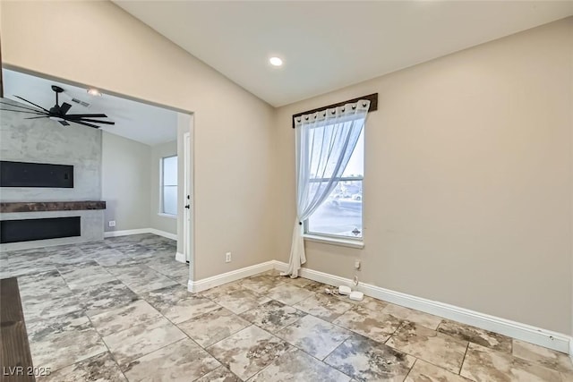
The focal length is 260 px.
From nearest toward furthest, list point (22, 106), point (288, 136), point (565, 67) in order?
point (565, 67) → point (288, 136) → point (22, 106)

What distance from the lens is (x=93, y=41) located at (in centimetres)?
237

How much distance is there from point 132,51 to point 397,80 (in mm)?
2767

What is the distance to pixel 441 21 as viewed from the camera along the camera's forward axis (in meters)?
2.16

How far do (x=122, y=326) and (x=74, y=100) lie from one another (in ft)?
14.2

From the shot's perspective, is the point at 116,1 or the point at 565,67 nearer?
the point at 565,67

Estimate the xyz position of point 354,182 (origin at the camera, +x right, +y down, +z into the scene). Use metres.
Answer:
(0.85, -0.11, 3.29)

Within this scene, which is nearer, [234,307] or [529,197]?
[529,197]

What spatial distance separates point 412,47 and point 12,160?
25.1 feet

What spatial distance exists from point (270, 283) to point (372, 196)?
69.5 inches

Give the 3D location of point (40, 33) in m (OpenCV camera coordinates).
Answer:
(-1.94, -1.24, 2.08)

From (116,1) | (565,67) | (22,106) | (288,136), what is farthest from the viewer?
(22,106)

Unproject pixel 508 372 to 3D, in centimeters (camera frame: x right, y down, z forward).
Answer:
(153, 126, 182)

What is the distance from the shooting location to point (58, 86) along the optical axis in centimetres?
436

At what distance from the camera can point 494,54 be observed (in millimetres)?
2318

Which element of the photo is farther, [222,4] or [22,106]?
[22,106]

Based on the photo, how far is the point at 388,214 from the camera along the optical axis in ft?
9.68

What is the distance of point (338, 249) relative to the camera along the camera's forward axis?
133 inches

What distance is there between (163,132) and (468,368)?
6.69 metres

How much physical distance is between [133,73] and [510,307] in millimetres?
4091

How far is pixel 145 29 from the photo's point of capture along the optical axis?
274 centimetres

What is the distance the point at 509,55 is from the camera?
7.39ft

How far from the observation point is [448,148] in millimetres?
2549
